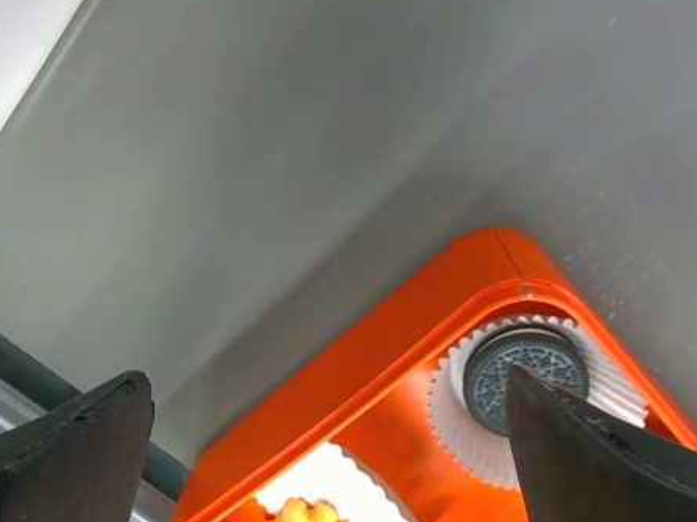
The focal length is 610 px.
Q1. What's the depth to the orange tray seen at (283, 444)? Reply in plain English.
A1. I'd say 0.199 metres.

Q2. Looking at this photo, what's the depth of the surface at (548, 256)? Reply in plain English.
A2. 0.223 metres or so.

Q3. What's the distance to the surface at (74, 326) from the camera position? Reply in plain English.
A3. It's about 0.243 metres away.

